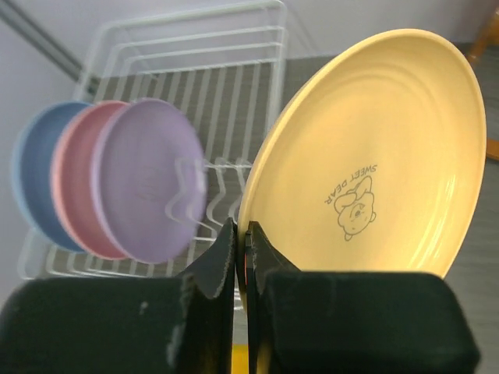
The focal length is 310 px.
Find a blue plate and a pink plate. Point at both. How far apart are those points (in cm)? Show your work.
Blue plate: at (33, 149), depth: about 34.4 cm
Pink plate: at (72, 160), depth: about 32.7 cm
Difference in the image plane: about 5.6 cm
Depth difference = 34.4 - 32.7 = 1.7 cm
Total distance = sqrt(difference in the image plane^2 + depth difference^2) = sqrt(5.6^2 + 1.7^2) = 5.9 cm
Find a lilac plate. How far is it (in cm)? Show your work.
Location: (148, 179)
Edges: (148, 99), (148, 262)
Size in pixels = 262 - 99 = 163 px
Real size: about 19.2 cm
Depth = focal length * real size / size in pixels = 310 * 19.2 / 163 = 36.5 cm
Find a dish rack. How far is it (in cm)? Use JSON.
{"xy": [212, 61], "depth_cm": 54.0}
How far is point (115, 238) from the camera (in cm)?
31.2
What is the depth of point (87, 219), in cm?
34.5
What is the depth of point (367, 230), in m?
0.204
